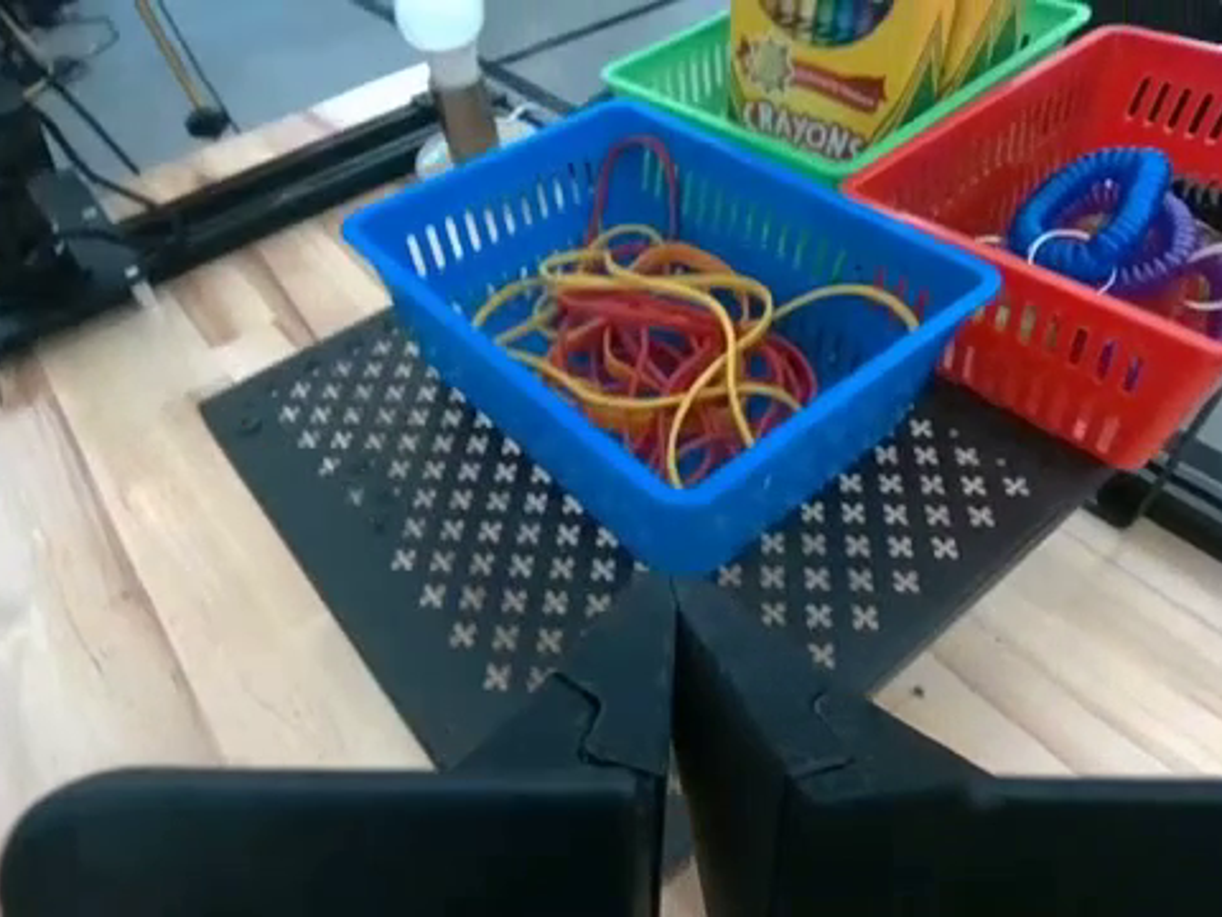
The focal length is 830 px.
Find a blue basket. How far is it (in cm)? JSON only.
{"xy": [464, 230], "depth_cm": 26.9}
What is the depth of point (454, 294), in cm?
27.8
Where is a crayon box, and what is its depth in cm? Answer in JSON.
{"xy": [838, 59], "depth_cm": 27.9}
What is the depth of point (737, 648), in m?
0.08
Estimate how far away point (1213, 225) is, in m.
0.26
